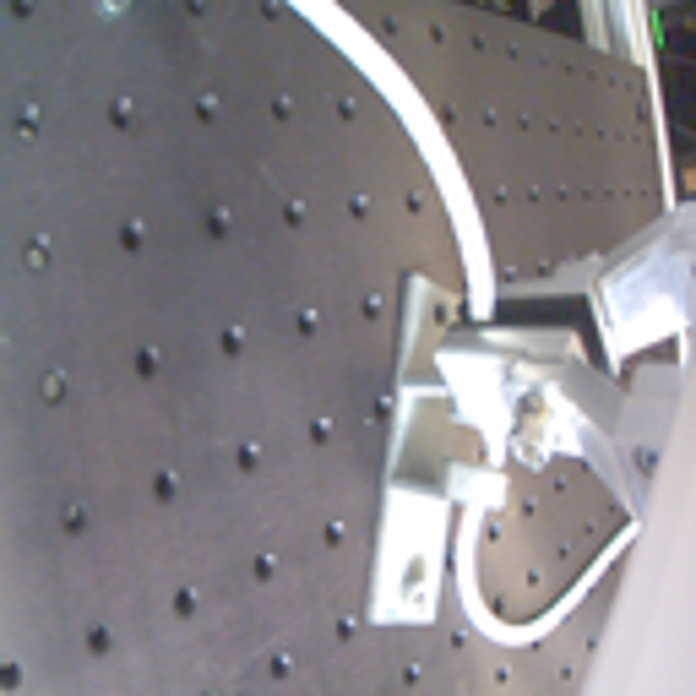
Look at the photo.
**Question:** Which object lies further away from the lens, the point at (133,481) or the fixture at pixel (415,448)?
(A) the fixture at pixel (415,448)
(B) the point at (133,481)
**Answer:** (A)

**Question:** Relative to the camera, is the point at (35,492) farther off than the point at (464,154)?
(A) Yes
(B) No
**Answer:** (B)

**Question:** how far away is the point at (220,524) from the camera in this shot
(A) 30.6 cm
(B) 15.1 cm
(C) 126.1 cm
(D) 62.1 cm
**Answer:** (B)

